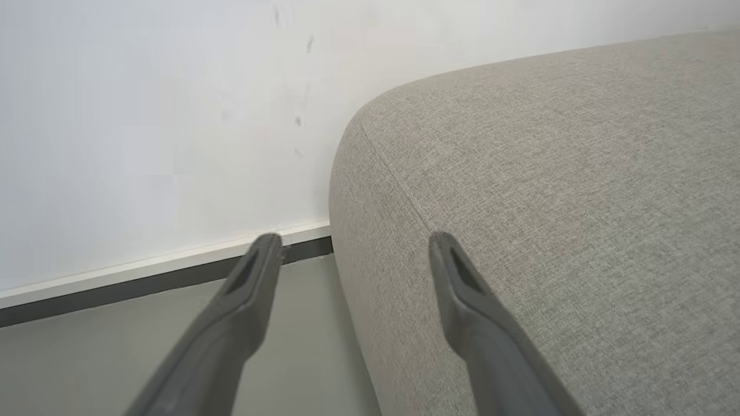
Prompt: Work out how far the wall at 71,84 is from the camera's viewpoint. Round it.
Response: 42cm

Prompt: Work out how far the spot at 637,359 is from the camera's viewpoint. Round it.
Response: 13cm

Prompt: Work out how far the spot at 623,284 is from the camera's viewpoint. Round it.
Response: 15cm

